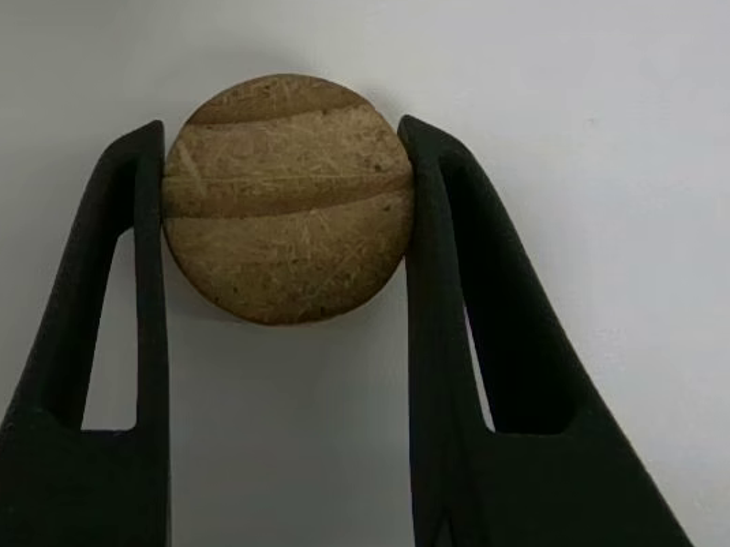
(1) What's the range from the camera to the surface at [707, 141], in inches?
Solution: 5.9 inches
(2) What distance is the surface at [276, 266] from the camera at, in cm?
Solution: 10.7 centimeters
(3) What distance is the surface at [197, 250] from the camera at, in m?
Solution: 0.106 meters
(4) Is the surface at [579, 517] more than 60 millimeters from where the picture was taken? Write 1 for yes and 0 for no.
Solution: 1
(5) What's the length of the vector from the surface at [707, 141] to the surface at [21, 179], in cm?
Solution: 10.8 centimeters
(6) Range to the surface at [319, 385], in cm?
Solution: 13.9 centimeters
